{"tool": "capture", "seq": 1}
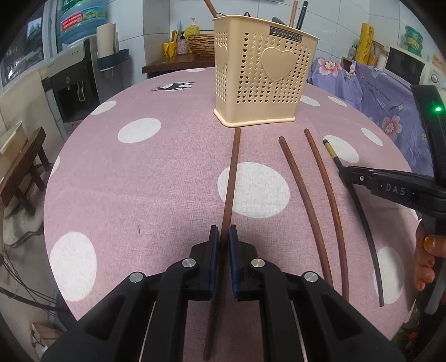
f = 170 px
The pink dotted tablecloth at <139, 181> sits 16 cm from the camera.
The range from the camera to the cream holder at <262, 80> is 19 cm.
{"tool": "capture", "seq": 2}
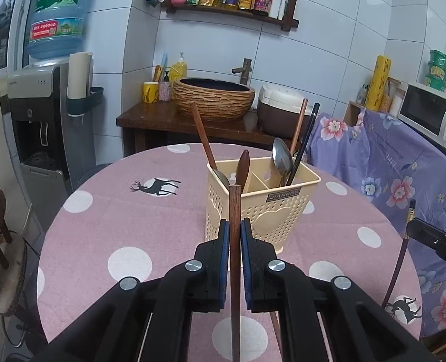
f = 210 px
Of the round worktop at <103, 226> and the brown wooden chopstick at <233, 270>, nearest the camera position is the brown wooden chopstick.
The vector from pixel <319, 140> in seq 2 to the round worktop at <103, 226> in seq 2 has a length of 84 cm.
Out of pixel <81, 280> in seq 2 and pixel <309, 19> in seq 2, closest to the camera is pixel <81, 280> in seq 2.
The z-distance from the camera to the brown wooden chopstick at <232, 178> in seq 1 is 17 cm.
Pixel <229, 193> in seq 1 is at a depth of 16 cm.
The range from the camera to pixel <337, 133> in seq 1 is 26 cm.
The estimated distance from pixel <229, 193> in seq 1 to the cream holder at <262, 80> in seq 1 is 15 cm.
